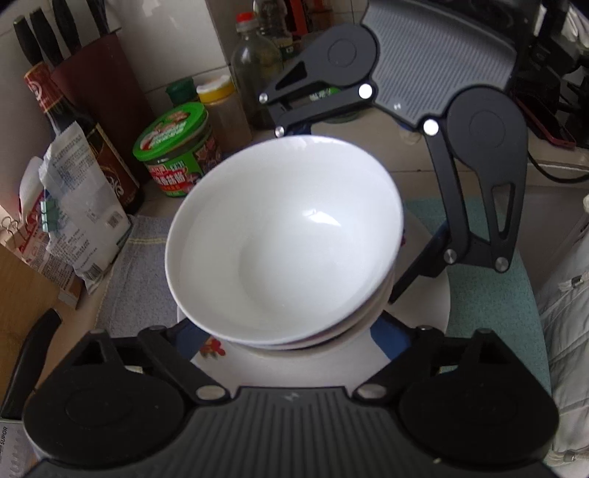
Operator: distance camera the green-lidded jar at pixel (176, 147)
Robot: approximately 0.262 metres
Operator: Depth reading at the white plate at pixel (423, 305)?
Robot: approximately 0.158 metres
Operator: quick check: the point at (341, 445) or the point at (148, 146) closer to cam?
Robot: the point at (341, 445)
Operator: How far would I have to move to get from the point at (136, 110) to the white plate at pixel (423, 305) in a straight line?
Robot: approximately 0.403 metres
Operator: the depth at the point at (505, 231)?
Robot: approximately 0.102 metres
